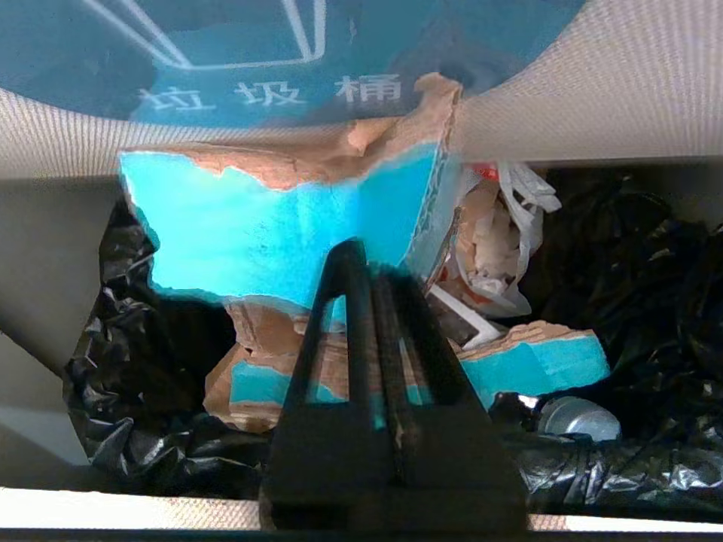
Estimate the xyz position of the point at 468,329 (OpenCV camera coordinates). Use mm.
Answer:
(59, 33, 282)

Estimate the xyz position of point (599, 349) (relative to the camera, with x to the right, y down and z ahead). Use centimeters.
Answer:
(11.6, 3.9, 24.9)

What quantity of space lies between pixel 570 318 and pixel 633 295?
0.032 m

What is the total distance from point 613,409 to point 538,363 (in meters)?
0.039

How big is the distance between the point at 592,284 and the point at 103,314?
245 mm

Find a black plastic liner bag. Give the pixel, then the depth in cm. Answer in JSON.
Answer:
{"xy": [652, 300], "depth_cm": 23.5}

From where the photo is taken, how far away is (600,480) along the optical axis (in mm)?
175

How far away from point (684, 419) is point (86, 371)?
244mm

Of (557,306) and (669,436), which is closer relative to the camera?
(669,436)

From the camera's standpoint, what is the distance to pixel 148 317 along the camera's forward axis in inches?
9.09

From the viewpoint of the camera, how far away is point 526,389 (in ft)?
0.814

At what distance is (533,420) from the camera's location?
0.232 meters

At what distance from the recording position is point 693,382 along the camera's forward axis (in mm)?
203

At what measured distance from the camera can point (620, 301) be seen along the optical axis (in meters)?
0.246

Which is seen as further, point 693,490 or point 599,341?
point 599,341

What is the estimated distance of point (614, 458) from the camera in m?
0.179

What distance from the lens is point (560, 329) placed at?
0.856 feet
